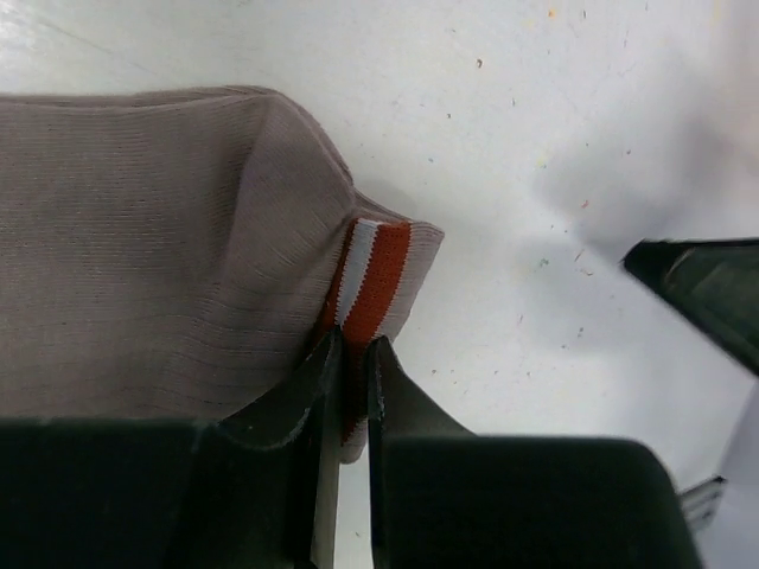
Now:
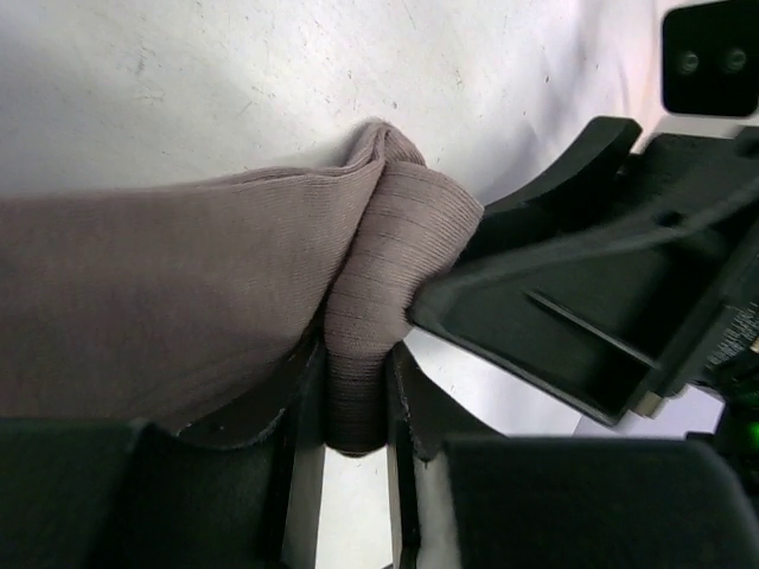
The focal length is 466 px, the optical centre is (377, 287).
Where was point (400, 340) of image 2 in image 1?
moved
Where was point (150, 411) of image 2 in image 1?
on the gripper
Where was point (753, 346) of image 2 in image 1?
out of view
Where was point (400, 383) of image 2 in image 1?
on the gripper
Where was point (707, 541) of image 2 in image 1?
on the gripper
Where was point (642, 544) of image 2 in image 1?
on the gripper
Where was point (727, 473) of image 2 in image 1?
on the gripper
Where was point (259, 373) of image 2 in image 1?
on the gripper
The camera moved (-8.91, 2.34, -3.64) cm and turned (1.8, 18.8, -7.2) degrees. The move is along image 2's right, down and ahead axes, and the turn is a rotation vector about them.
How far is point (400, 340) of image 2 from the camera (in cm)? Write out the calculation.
Match in image 1: it moved, so can't triangulate
Estimated depth ≈ 13.4 cm
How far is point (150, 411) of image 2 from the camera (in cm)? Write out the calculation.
Match in image 1: it moves with the camera, so can't triangulate
Estimated depth ≈ 8.2 cm
